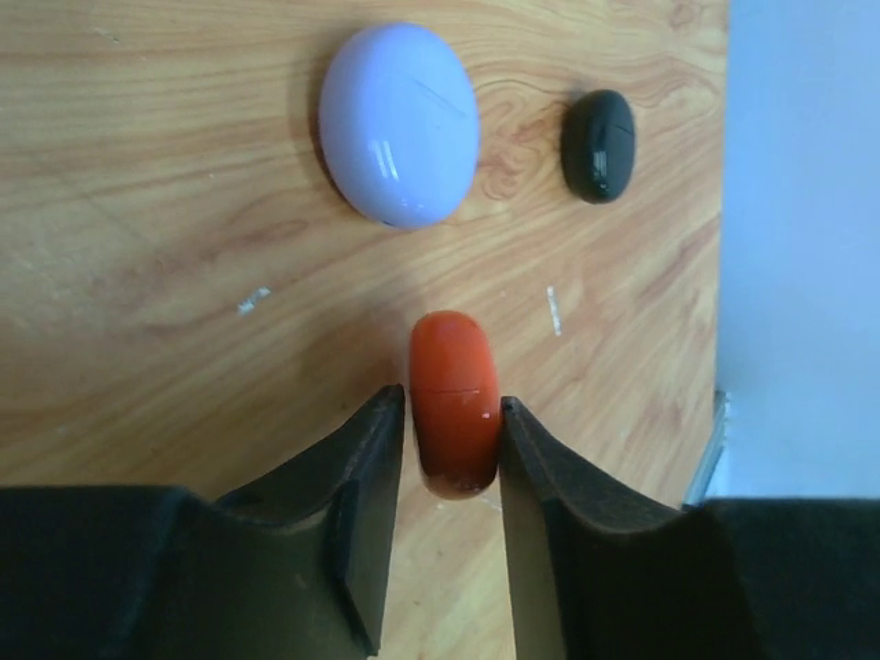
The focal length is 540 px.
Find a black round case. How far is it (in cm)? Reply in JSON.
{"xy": [598, 145], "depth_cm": 22.5}
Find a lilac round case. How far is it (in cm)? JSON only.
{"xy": [399, 124], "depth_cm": 12.3}
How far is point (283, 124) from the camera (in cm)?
12.1
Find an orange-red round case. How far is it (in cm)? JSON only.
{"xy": [454, 358], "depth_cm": 12.3}
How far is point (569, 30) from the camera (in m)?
0.229
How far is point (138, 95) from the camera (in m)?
0.096
